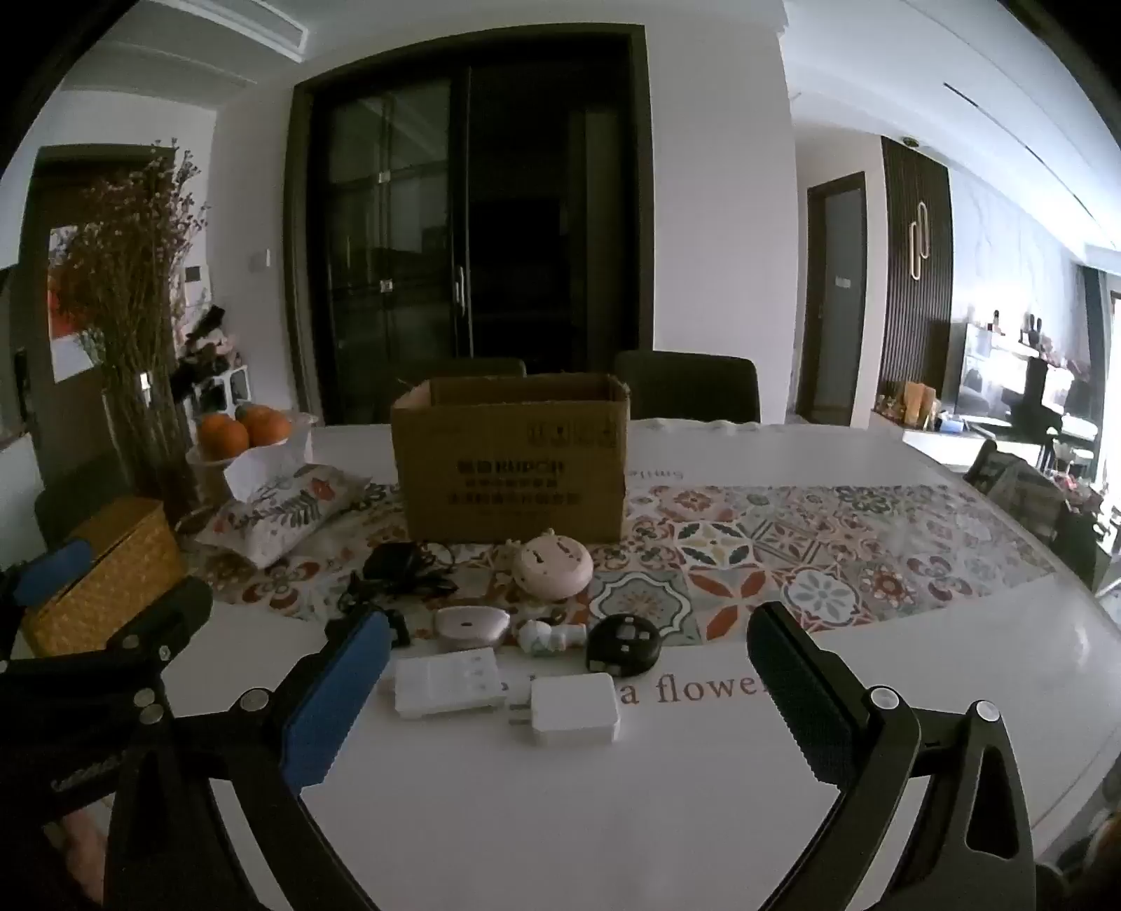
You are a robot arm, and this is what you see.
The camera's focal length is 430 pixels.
Prompt: In terms of the image's left and right, which way does the black round gadget go to reach the white charger?
(a) left
(b) right
Response: a

Prompt: Which direction in the image, down or up, should the open cardboard box at (x=511, y=462) be moved toward the white plug adapter?
(a) up
(b) down
Response: b

Prompt: Hey, can you tell me if the pink round case at (x=552, y=565) is wider than 17 cm?
(a) Yes
(b) No
Response: b

Prompt: To be placed on the open cardboard box at (x=511, y=462), does the white charger have to go down or up in the frame?
(a) down
(b) up
Response: b

